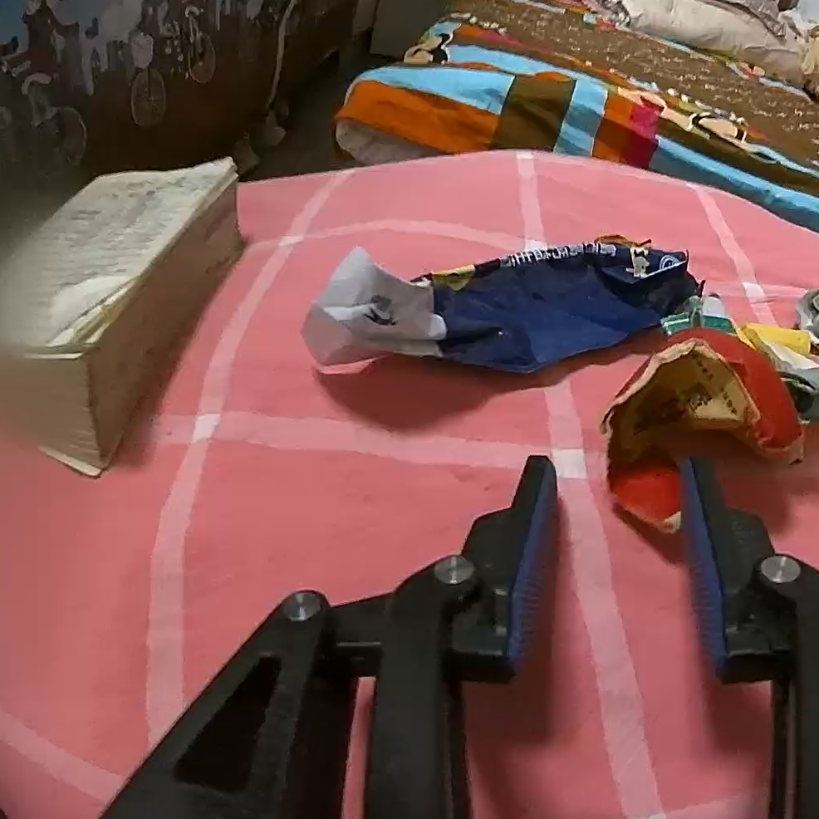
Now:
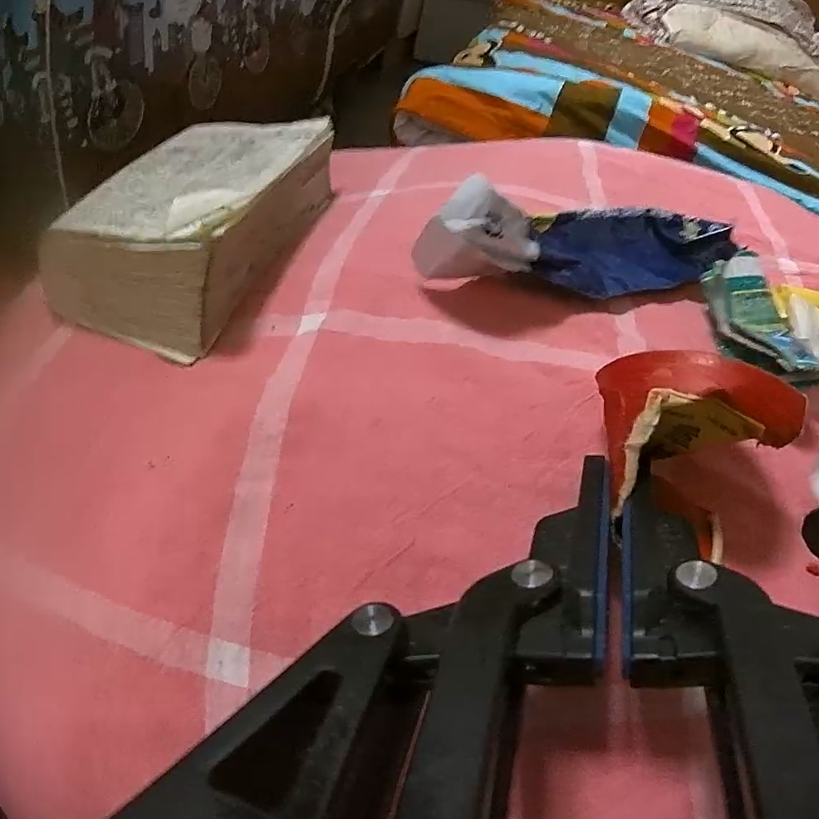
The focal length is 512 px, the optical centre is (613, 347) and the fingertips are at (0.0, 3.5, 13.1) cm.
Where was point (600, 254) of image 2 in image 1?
[530, 309]
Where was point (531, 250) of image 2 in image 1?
[436, 328]
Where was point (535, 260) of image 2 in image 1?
[442, 338]
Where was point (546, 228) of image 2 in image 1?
[463, 286]
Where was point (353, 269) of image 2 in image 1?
[246, 357]
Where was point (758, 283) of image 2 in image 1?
[719, 325]
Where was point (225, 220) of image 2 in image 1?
[102, 320]
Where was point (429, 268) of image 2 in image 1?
[323, 355]
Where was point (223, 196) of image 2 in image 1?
[104, 285]
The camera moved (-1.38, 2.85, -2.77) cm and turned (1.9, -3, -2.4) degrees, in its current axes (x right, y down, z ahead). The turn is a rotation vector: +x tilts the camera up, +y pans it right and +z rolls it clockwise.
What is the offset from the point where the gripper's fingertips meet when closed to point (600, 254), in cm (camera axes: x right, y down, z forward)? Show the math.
In image 1: (530, 309)
Lens distortion: small
Without the rotation = (530, 309) rotated by (-1.9, 3, 2.4) degrees = (559, 323)
Parallax in y = 323 − 254 = 69 px
Pixels from centre = 323 − 347 = -24 px
Depth = (focal length × move down − pixels from centre × move ahead) ÷ parallax = (512 × 2.85 − (-24) × (-2.77)) ÷ 69 = (1459.2 − 66.48) ÷ 69 = 1392.72 ÷ 69 = 20.2 cm
Right of the camera = (x − centre x) × depth ÷ focal length = (600 − 613) × 20.2 ÷ 512 = -0.5 cm
Down from the camera = (y − centre y) × depth ÷ focal length = (254 − 347) × 20.2 ÷ 512 = -3.7 cm
From the fingertips = (right, down, depth) − fingertips = (-0.5, -3.7, 20.2) − (0.0, 3.5, 13.1) = (-0.5, -7.2, 7.1) cm
Would the fingertips close on that exact spot? no
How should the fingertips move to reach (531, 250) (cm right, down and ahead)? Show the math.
In image 1: (436, 328)
Lens distortion: small
Without the rotation = (436, 328) rotated by (-1.9, 3, 2.4) degrees = (466, 338)
Parallax in y = 338 − 250 = 88 px
Pixels from centre = 338 − 347 = -9 px
Depth = (focal length × move down − pixels from centre × move ahead) ÷ parallax = (512 × 2.85 − (-9) × (-2.77)) ÷ 88 = (1459.2 − 24.93) ÷ 88 = 1434.27 ÷ 88 = 16.3 cm
Right of the camera = (x − centre x) × depth ÷ focal length = (531 − 613) × 16.3 ÷ 512 = -2.6 cm
Down from the camera = (y − centre y) × depth ÷ focal length = (250 − 347) × 16.3 ÷ 512 = -3.1 cm
From the fingertips = (right, down, depth) − fingertips = (-2.6, -3.1, 16.3) − (0.0, 3.5, 13.1) = (-2.6, -6.6, 3.2) cm
Would the fingertips close on that exact spot? no
